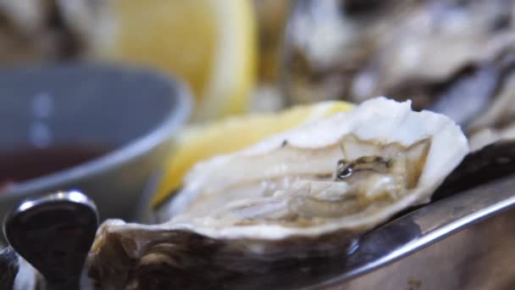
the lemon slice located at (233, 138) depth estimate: 23.8 cm.
